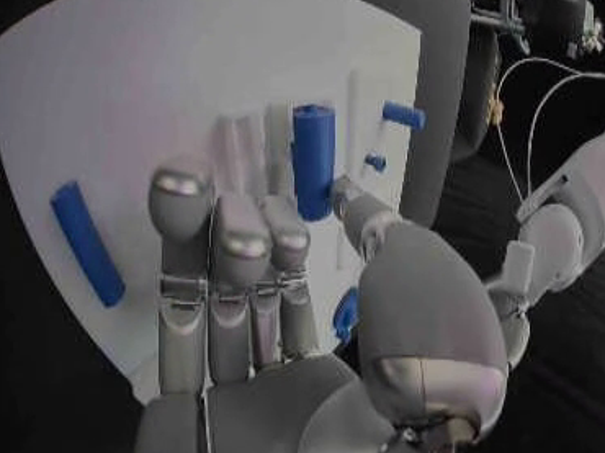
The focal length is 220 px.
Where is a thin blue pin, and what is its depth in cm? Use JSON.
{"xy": [401, 115], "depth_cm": 18.9}
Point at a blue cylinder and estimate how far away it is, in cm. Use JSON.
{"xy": [314, 125], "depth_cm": 11.7}
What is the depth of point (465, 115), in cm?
110.0
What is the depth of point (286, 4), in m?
0.103
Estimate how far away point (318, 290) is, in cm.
23.7
